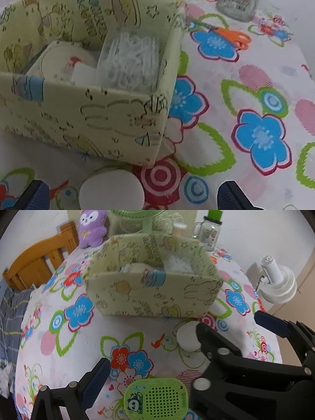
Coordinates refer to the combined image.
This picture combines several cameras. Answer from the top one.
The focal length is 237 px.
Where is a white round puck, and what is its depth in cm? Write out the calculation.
Pixel: (112, 199)
Edges: (79, 207), (142, 186)
Size in pixels = sqrt((142 - 79)**2 + (207 - 186)**2) = 66 px
Physical size ~ 5.6 cm
Distance from the camera = focal length * physical size / size in pixels = 237 * 5.6 / 66 = 20.1 cm
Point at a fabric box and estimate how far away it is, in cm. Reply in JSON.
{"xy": [58, 118], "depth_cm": 17.9}
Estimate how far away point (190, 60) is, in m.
0.32
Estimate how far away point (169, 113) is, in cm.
26.3
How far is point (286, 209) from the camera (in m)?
0.19
